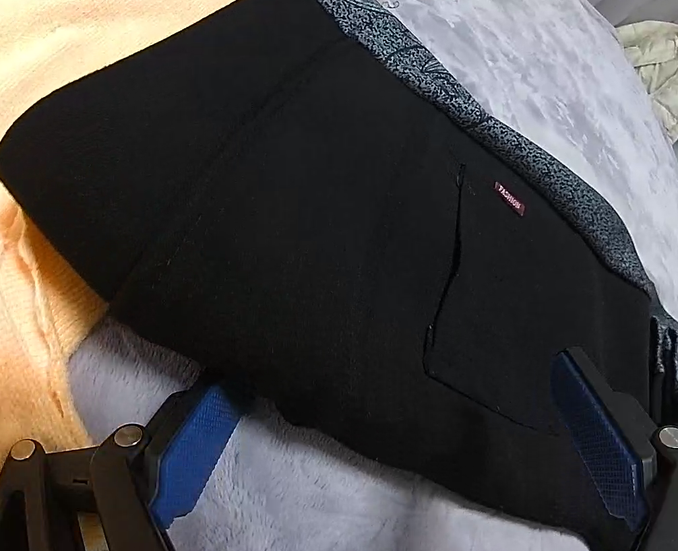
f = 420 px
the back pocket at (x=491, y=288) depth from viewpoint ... 6 inches.
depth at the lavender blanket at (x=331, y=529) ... 4 inches.
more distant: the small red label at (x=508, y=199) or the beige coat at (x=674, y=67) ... The beige coat.
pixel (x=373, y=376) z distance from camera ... 5 inches.
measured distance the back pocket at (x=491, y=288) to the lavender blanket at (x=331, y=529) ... 4 inches.
